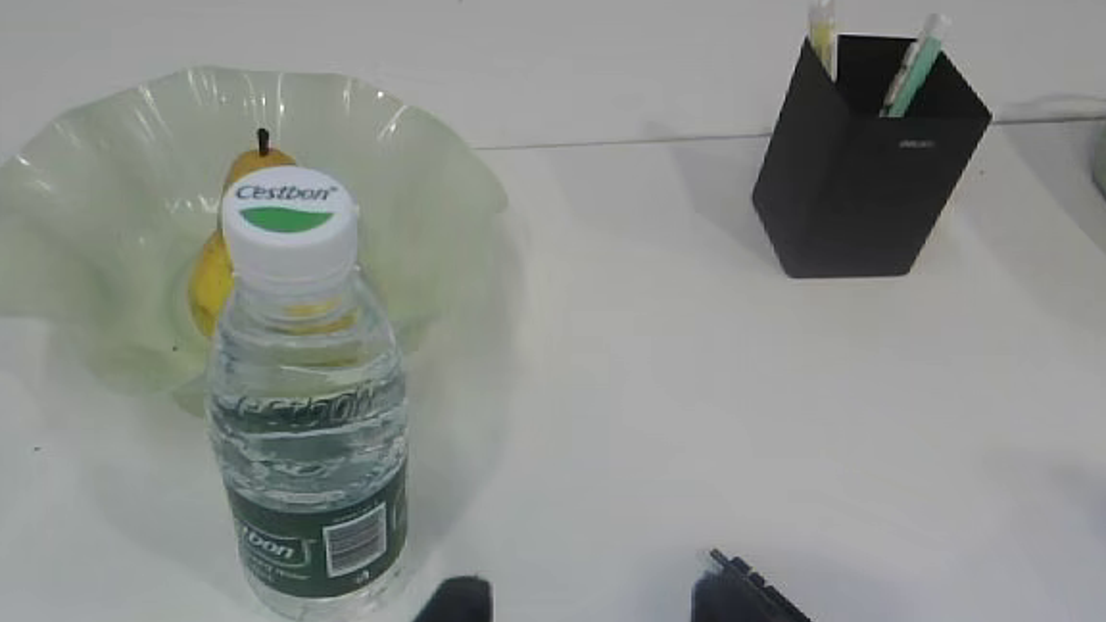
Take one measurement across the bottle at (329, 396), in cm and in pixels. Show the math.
Actual size ≈ 5.4 cm
Edge pixels: (208, 396), (404, 396)
Size in the image = 404 - 208 = 196 px
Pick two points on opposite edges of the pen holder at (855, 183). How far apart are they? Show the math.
Actual size ≈ 9.6 cm
Edge pixels: (774, 131), (950, 190)
Size in the image = √((950 - 774)² + (190 - 131)²) = 186 px
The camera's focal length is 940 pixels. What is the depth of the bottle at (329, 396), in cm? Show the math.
Depth = focal length · actual size / size in the image = 940 · 5.4 / 196 = 25.9 cm
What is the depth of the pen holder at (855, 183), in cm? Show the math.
Depth = focal length · actual size / size in the image = 940 · 9.6 / 186 = 48.5 cm
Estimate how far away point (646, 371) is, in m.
0.457
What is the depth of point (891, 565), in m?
0.401
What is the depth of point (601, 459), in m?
0.418
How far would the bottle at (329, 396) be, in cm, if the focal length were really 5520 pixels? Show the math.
Depth = focal length · actual size / size in the image = 5520 · 5.4 / 196 = 152.1 cm
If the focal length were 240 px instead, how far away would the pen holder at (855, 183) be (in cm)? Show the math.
Depth = focal length · actual size / size in the image = 240 · 9.6 / 186 = 12.4 cm
